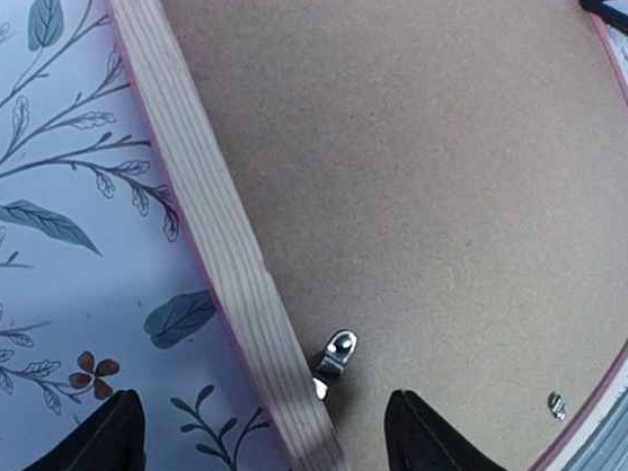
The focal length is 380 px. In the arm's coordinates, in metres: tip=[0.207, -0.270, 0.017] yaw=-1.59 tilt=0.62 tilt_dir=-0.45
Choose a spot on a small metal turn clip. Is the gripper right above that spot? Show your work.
Small metal turn clip: at (333, 362)
Going straight down, the gripper lands at: (262, 410)
Gap right in the image ≈ 0.025 m
Gap up in the image ≈ 0.009 m
Image right, in the arm's axes = (cos(yaw), sin(yaw)) = (cos(-1.59), sin(-1.59)) = (-0.019, -1.000)
Image up, in the arm's axes = (-sin(yaw), cos(yaw)) = (1.000, -0.019)
Move = gap right × image right + gap up × image up = 0.025 × (-0.019, -1.000) + 0.009 × (1.000, -0.019) = (0.009, -0.025) m
New position = tip + move = (0.207, -0.270) + (0.009, -0.025) = (0.216, -0.295) m
Length of the move = √(0.009² + (-0.025)²) = 0.027 m
Lined up (within 0.02 m)? 0.027 ≥ 0.02, so no
